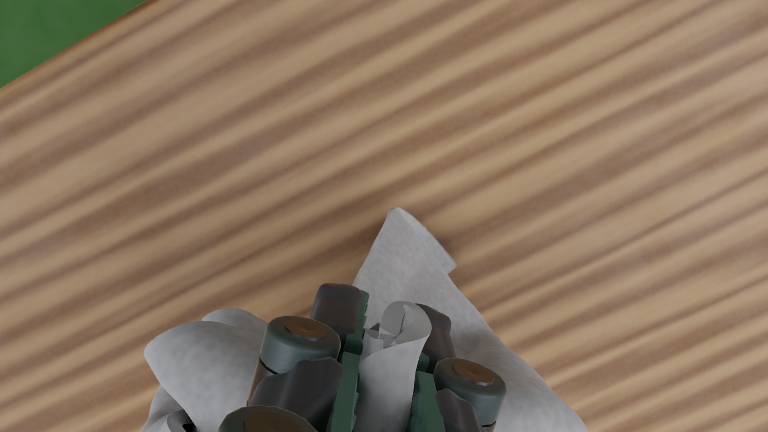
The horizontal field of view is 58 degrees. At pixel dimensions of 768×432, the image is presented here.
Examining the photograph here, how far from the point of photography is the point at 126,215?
33.3 cm

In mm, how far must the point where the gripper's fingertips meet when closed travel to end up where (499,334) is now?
192

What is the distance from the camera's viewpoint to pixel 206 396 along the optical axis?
174mm

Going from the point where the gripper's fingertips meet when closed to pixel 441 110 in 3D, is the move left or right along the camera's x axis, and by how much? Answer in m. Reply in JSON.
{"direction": "right", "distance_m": 0.029}

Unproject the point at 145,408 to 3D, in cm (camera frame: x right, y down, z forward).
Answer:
(-12.1, 9.8, 35.5)

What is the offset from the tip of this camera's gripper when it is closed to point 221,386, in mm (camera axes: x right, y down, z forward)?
(-38, 6, 7)

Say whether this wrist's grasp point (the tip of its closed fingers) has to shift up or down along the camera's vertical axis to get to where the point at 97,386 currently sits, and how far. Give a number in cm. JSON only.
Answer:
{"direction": "down", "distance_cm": 4.9}

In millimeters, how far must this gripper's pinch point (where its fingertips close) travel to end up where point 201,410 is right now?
45

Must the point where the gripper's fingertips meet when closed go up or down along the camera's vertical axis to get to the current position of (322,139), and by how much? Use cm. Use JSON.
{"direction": "up", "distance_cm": 7.2}

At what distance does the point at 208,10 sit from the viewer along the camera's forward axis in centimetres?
31.3

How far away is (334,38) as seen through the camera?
316 millimetres

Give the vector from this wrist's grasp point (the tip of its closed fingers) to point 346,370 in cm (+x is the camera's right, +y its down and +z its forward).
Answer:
(-0.5, -0.7, -3.2)

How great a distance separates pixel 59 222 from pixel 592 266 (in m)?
0.258

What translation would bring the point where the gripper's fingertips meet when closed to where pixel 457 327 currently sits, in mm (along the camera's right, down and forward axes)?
(29, 4, 86)

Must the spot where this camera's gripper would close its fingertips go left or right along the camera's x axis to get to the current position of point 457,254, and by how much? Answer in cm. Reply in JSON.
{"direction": "right", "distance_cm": 3.8}

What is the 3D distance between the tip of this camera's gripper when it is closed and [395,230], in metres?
0.105

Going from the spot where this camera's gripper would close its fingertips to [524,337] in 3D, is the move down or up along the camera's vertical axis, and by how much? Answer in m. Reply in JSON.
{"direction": "down", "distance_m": 0.024}

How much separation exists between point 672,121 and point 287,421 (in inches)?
10.77

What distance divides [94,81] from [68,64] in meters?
0.014

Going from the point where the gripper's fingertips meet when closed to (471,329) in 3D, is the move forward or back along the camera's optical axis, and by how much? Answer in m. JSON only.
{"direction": "forward", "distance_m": 0.088}
